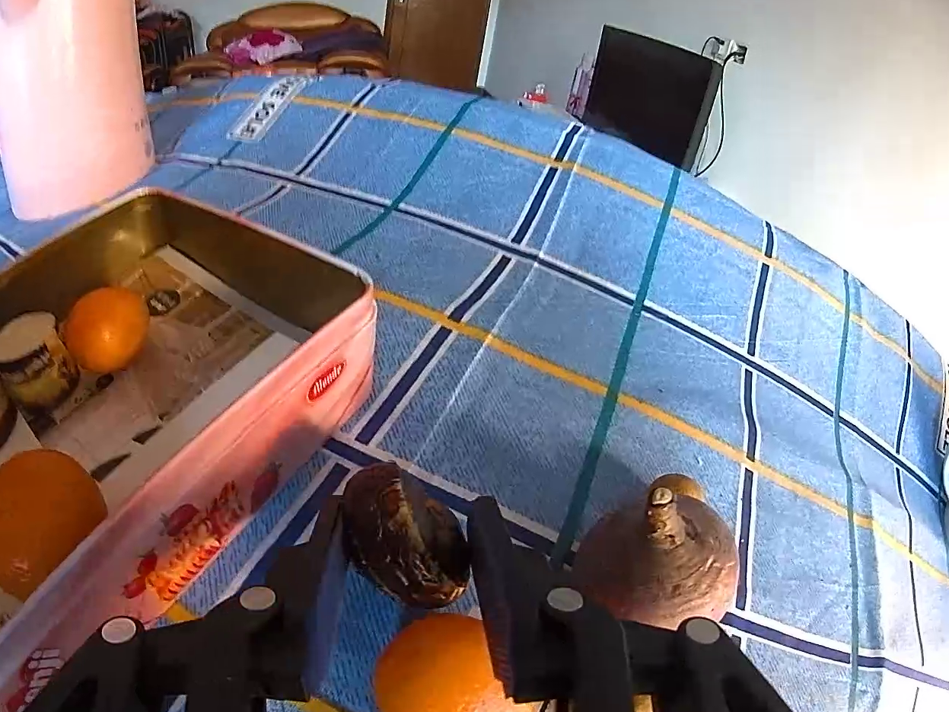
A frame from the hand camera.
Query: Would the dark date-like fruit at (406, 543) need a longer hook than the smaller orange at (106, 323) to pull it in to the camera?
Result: No
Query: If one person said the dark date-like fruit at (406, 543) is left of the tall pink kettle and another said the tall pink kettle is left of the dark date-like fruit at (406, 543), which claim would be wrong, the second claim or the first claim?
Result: The first claim
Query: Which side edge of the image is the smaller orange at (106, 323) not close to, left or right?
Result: Right
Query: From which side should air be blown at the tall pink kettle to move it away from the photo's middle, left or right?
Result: Right
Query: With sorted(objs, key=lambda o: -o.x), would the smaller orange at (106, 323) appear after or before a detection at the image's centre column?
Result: After
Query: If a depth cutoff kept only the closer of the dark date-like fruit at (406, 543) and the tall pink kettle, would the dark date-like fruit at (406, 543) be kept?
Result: Yes
